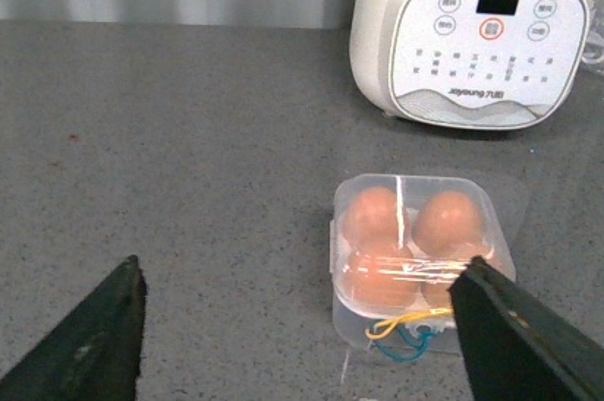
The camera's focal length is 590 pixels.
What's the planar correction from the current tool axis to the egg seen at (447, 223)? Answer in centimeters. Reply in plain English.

It's 11.3 cm to the right and 14.1 cm down.

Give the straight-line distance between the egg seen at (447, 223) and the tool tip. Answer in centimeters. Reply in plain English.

27.3 cm in a straight line.

